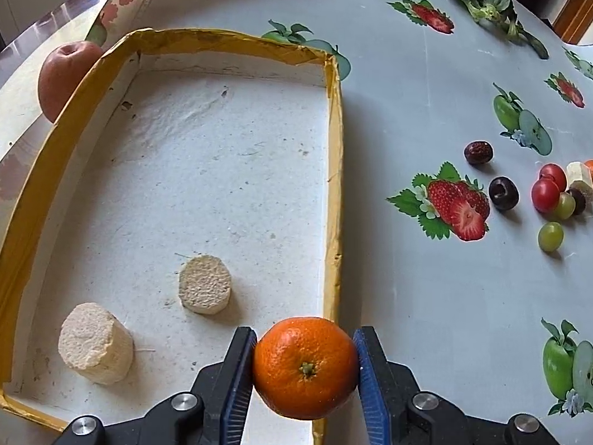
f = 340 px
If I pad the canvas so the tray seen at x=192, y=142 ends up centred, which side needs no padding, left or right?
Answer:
Right
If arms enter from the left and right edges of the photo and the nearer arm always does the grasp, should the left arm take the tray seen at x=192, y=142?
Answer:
Yes
